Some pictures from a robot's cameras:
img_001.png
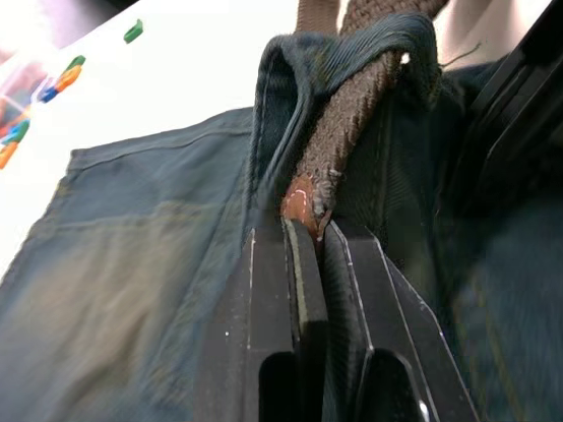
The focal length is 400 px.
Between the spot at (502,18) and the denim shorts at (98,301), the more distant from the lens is the denim shorts at (98,301).
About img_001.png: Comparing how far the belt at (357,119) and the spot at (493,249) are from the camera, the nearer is the belt at (357,119).
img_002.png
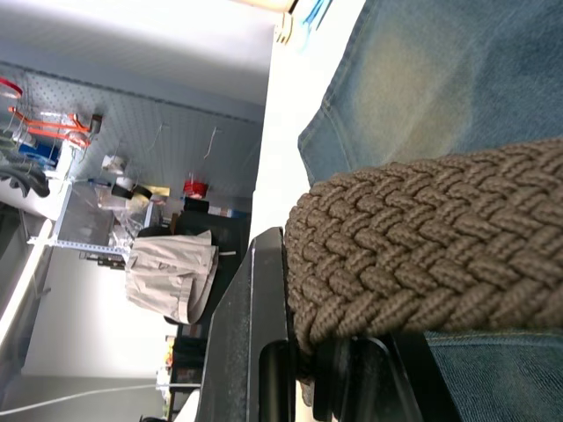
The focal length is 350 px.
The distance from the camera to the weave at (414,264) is 2.3 inches.
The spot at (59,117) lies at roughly 39.6 inches from the camera.
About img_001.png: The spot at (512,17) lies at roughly 7.3 inches from the camera.
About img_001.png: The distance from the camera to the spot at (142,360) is 7.1 inches.
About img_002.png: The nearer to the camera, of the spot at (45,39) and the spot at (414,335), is the spot at (414,335).
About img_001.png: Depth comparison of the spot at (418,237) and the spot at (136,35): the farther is the spot at (136,35).
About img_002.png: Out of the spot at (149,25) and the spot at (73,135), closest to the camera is the spot at (149,25).
